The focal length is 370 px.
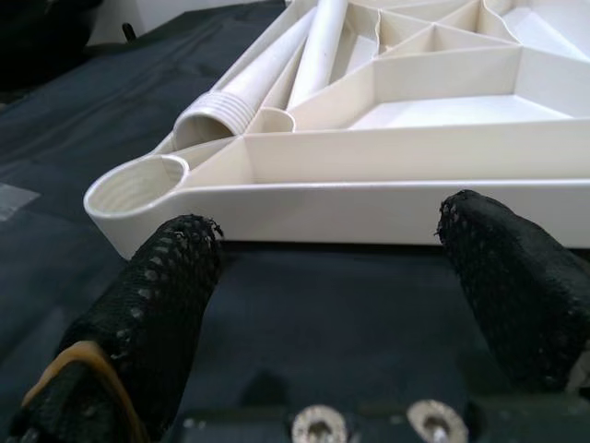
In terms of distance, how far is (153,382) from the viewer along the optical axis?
6.2 centimetres

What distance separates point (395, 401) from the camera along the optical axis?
118 mm

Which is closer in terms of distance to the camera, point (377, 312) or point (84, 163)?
point (377, 312)

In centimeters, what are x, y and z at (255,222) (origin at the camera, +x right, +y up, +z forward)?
(-1.9, -0.2, 17.1)

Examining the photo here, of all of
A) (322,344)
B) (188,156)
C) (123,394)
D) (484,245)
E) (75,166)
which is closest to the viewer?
(123,394)

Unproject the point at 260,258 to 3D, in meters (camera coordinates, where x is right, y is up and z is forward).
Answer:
(-0.017, -0.019, 0.172)

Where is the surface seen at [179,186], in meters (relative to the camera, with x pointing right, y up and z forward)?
(-0.056, 0.014, 0.175)

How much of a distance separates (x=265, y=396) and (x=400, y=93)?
0.23 metres

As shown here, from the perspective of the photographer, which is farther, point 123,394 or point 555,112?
point 555,112

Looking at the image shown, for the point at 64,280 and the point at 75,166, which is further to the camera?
the point at 75,166

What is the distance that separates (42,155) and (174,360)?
1.035 ft

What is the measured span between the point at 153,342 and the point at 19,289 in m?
0.16

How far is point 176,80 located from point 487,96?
30.6 cm

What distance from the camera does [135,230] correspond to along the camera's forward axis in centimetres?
17.0

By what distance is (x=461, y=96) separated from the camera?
0.26 m

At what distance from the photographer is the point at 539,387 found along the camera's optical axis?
0.210 feet

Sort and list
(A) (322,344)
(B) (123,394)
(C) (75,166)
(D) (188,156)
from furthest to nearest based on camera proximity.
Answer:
(C) (75,166), (D) (188,156), (A) (322,344), (B) (123,394)

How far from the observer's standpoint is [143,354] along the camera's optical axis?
6.0cm

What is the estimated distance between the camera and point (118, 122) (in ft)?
1.11

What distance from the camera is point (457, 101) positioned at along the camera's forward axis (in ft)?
0.85

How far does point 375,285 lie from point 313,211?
4.0 centimetres

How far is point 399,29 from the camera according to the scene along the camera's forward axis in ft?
1.11

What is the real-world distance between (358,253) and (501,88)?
17.7 centimetres
